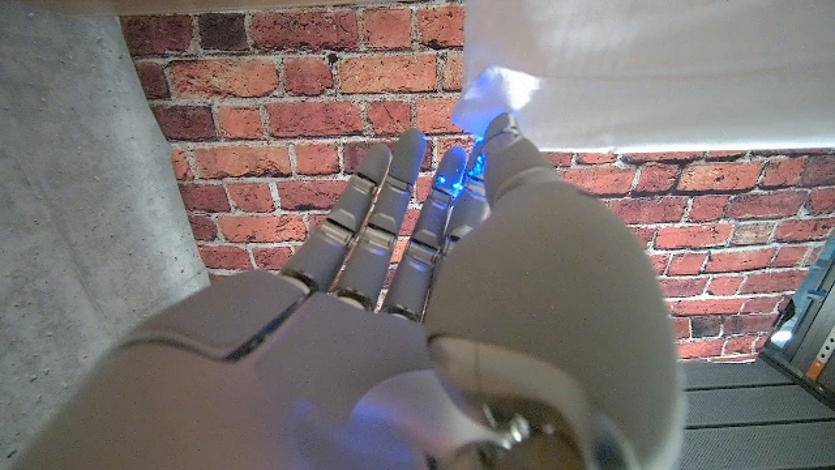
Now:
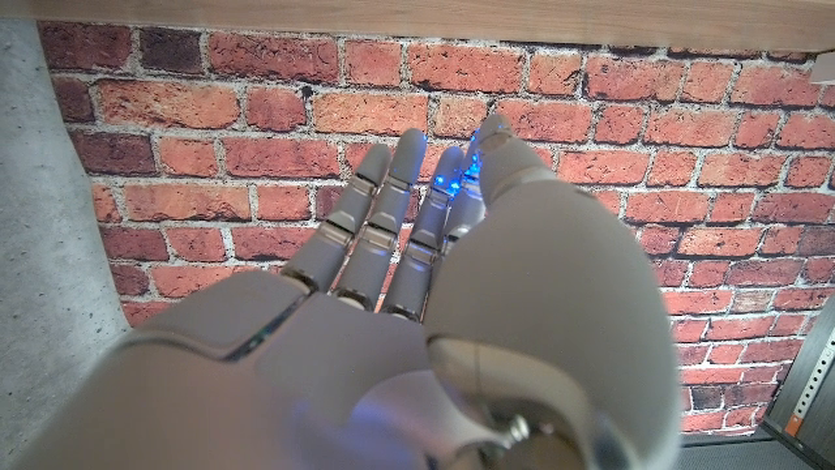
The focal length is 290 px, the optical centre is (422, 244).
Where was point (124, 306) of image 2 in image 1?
[200, 249]
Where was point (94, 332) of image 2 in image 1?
[179, 272]
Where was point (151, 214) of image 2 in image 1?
[215, 173]
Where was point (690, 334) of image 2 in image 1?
[689, 267]
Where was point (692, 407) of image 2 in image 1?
[690, 336]
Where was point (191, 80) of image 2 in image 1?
[239, 56]
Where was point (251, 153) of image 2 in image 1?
[289, 116]
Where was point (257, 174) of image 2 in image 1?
[294, 134]
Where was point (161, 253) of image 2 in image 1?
[224, 205]
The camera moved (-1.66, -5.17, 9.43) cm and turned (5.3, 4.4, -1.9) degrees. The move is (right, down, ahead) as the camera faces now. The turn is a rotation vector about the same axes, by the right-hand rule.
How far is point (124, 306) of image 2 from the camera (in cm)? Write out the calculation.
In image 1: (200, 249)
Lens distortion: small
With the camera's turn undone = (200, 249) rotated by (-5.3, -4.4, 1.9) degrees = (161, 269)
Parallax in x = 161 − 124 = 37 px
Pixels from centre = 161 − 422 = -261 px
Depth = (focal length × move right − pixels from centre × move ahead) / parallax = (290 × (-1.66) − (-261) × 9.43) / 37 = (-481.4 − (-2461.23)) / 37 = 1979.83 / 37 = 53.5 cm
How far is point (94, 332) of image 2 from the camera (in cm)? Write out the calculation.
In image 1: (179, 272)
Lens distortion: small
With the camera's turn undone = (179, 272) rotated by (-5.3, -4.4, 1.9) degrees = (134, 293)
Parallax in x = 134 − 94 = 40 px
Pixels from centre = 134 − 422 = -288 px
Depth = (focal length × move right − pixels from centre × move ahead) / parallax = (290 × (-1.66) − (-288) × 9.43) / 40 = (-481.4 − (-2715.84)) / 40 = 2234.44 / 40 = 55.9 cm
